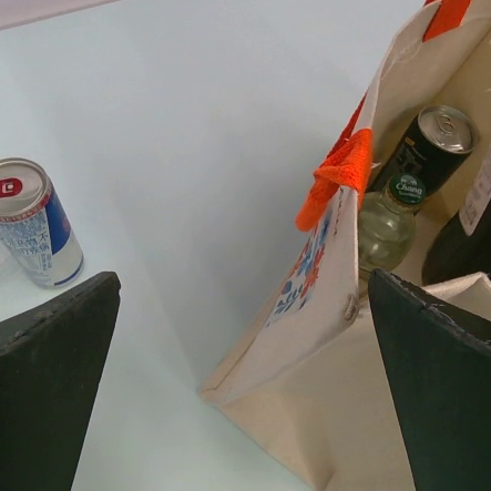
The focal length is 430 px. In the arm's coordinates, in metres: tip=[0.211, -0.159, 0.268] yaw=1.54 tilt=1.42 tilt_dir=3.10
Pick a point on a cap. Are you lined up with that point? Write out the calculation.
Cap: at (407, 188)
Where the gripper would land, going straight down: (212, 402)
Error right in the image ≈ 0.124 m
Error up in the image ≈ 0.117 m
Image right, in the arm's axes = (cos(yaw), sin(yaw)) = (cos(1.54), sin(1.54)) = (0.031, 1.000)
Image up, in the arm's axes = (-sin(yaw), cos(yaw)) = (-1.000, 0.031)
Move = error right × image right + error up × image up = 0.124 × (0.031, 1.000) + 0.117 × (-1.000, 0.031) = (-0.113, 0.128) m
Target = tip + move = (0.211, -0.159) + (-0.113, 0.128) = (0.098, -0.031) m
Distance to move = √((-0.113)² + 0.128²) = 0.171 m
Lined up (within 0.02 m)? 0.171 ≥ 0.02, so no
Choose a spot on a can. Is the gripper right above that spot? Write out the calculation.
Can: at (16, 197)
Where the gripper would land, going straight down: (212, 402)
Error right in the image ≈ -0.149 m
Error up in the image ≈ 0.112 m
Image right, in the arm's axes = (cos(yaw), sin(yaw)) = (cos(1.54), sin(1.54)) = (0.031, 1.000)
Image up, in the arm's axes = (-sin(yaw), cos(yaw)) = (-1.000, 0.031)
Move = error right × image right + error up × image up = -0.149 × (0.031, 1.000) + 0.112 × (-1.000, 0.031) = (-0.117, -0.146) m
Target = tip + move = (0.211, -0.159) + (-0.117, -0.146) = (0.094, -0.305) m
Distance to move = √((-0.117)² + (-0.146)²) = 0.187 m
Lined up (within 0.02 m)? 0.187 ≥ 0.02, so no
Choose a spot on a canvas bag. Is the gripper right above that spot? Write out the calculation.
Canvas bag: at (477, 31)
Where the gripper would land, going straight down: (212, 402)
Error right in the image ≈ 0.185 m
Error up in the image ≈ 0.236 m
Image right, in the arm's axes = (cos(yaw), sin(yaw)) = (cos(1.54), sin(1.54)) = (0.031, 1.000)
Image up, in the arm's axes = (-sin(yaw), cos(yaw)) = (-1.000, 0.031)
Move = error right × image right + error up × image up = 0.185 × (0.031, 1.000) + 0.236 × (-1.000, 0.031) = (-0.230, 0.192) m
Target = tip + move = (0.211, -0.159) + (-0.230, 0.192) = (-0.019, 0.033) m
Distance to move = √((-0.230)² + 0.192²) = 0.300 m
Lined up (within 0.02 m)? 0.300 ≥ 0.02, so no
